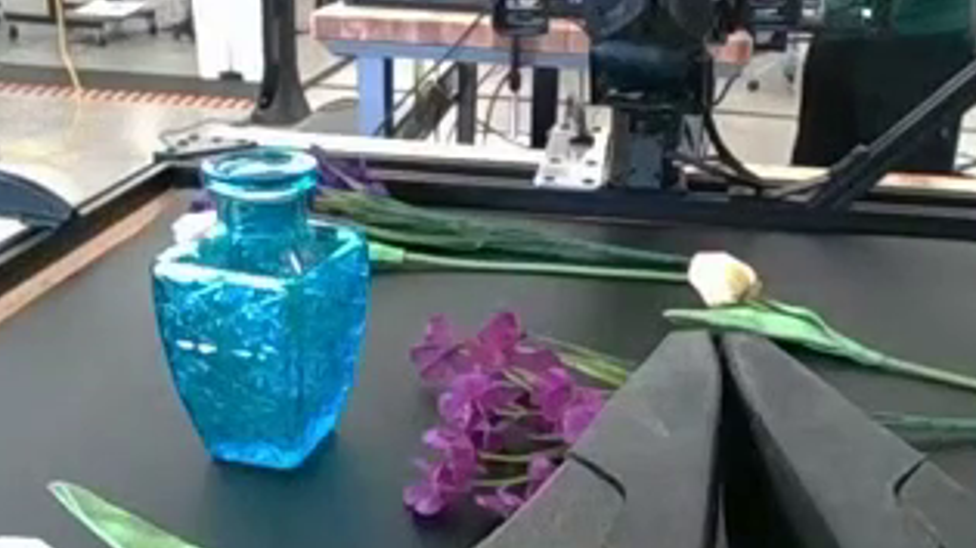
For an observer opposite the camera and looking at it, does the purple sprig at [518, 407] appear to the right of the blue vase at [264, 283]?
no
Would taping a card over the left half of the image leave the leaf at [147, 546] mostly uncovered?
no
A vertical partition drawn in the image halfway between the purple sprig and the blue vase splits the picture in two. Which part holds the blue vase: left or right?
left
If the hand sits mid-frame, which side of it, left or right, has more room to spare because of the leaf?
right
